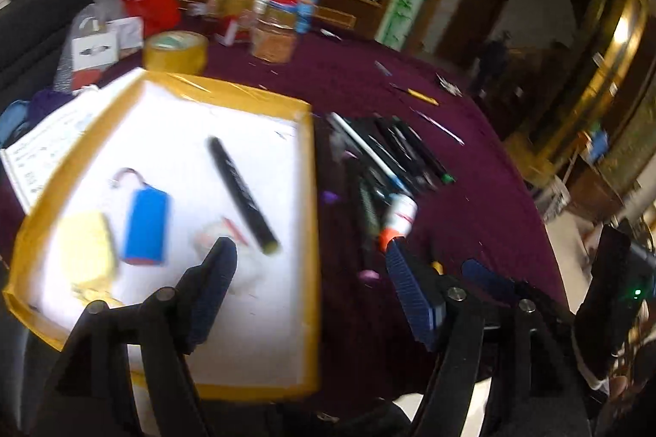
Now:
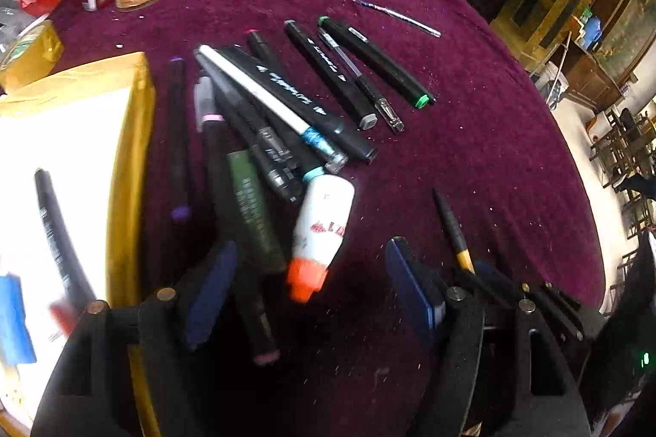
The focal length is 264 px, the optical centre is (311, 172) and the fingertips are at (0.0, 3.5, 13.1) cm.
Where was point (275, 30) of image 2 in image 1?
[367, 118]
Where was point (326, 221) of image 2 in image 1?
[404, 214]
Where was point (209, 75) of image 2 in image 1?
[338, 132]
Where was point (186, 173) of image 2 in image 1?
[326, 180]
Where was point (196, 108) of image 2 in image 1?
[332, 148]
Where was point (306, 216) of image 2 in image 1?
[395, 210]
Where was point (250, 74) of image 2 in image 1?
[362, 138]
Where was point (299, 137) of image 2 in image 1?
[387, 177]
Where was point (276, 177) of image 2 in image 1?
[378, 191]
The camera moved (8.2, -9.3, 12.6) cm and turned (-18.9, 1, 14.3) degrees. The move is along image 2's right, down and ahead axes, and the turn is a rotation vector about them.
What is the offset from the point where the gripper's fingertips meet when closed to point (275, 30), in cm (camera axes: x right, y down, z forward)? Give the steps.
In image 1: (367, 118)
Lens distortion: too large to triangulate
Depth ~ 24.5 cm
Right of the camera ~ -3.8 cm
Down from the camera ~ -14.7 cm
Offset = (right, down, depth) - fingertips = (-3.8, -14.7, 24.5) - (0.0, 3.5, 13.1) = (-3.8, -18.2, 11.4) cm
Between the fingers? no
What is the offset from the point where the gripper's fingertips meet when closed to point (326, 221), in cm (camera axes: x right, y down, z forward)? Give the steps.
In image 1: (404, 214)
Lens distortion: small
Corrected for the turn = (404, 214) rotated by (18.9, -1, -14.3) degrees = (397, 103)
Shift in y = 103 - 221 = -118 px
Pixels from centre = 103 - 172 = -69 px
Depth = (focal length * move down - pixels from centre * move ahead) / shift = (264 * (-9.3) - (-69) * 12.6) / (-118) = (-2455.2 - (-869.4)) / (-118) = -1585.8 / (-118) = 13.4 cm
Right of the camera = (x - centre x) * depth / focal length = (326 - 311) * 13.4 / 264 = 0.8 cm
Down from the camera = (y - centre y) * depth / focal length = (221 - 172) * 13.4 / 264 = 2.5 cm
Offset = (right, down, depth) - fingertips = (0.8, 2.5, 13.4) - (0.0, 3.5, 13.1) = (0.8, -1.0, 0.3) cm
Between the fingers? maybe
